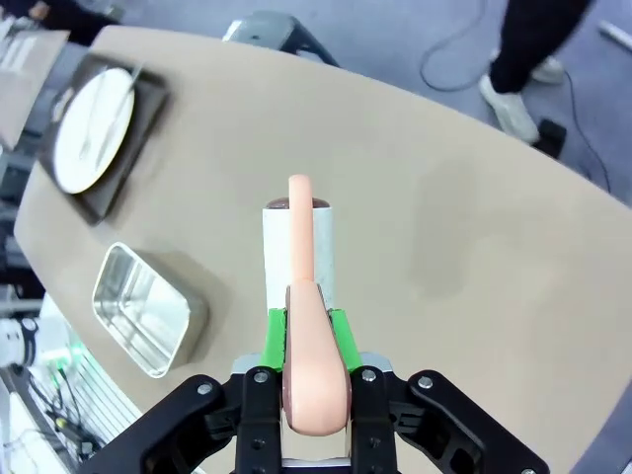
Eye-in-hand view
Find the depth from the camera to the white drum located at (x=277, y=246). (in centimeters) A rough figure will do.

19 cm

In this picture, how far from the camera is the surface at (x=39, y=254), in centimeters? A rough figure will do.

63 cm

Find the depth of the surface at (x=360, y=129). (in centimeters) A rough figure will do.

42 cm

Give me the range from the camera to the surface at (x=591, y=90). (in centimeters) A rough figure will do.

102 cm

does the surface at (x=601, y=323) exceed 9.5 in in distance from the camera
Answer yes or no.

yes

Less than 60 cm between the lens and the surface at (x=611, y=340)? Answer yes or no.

yes

